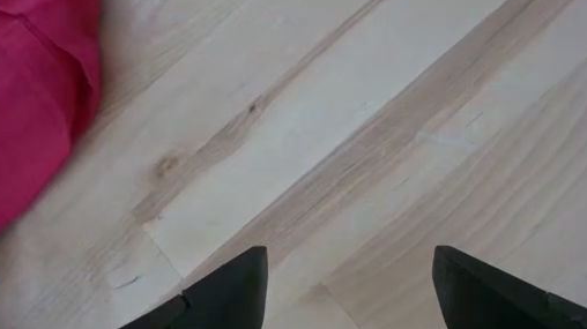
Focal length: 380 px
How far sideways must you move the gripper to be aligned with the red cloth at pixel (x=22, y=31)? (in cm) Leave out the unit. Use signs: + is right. -15.5
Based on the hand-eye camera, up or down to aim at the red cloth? up
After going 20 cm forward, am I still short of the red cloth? No.
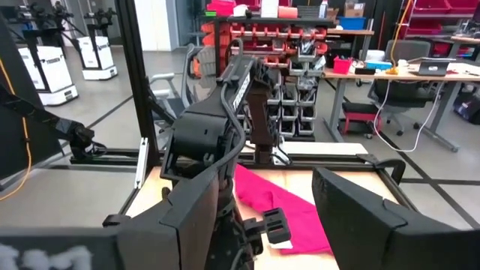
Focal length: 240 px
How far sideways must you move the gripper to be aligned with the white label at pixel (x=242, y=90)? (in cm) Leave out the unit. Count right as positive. -0.9
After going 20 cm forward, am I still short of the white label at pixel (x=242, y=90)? Yes.
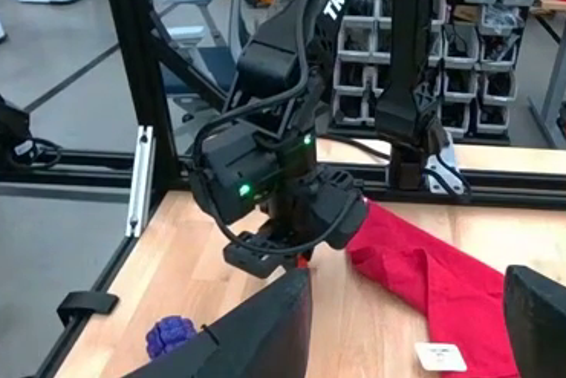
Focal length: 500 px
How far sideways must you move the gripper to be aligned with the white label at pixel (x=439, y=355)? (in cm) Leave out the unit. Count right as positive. +7.2
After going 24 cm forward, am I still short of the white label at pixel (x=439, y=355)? Yes.
